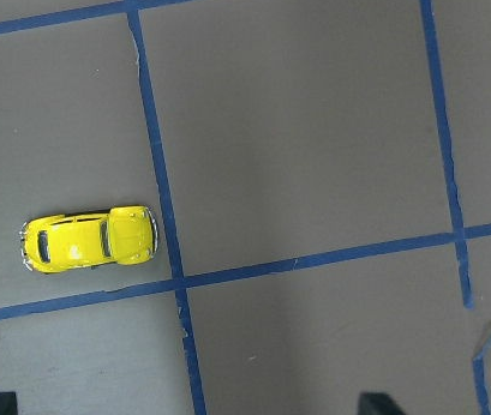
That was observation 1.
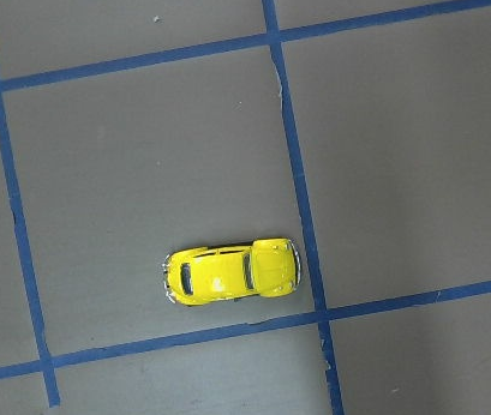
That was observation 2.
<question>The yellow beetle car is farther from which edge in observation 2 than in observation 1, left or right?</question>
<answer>Left</answer>
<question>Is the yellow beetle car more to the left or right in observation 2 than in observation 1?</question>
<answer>Right</answer>
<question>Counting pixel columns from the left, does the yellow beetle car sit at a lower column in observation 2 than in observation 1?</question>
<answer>No</answer>
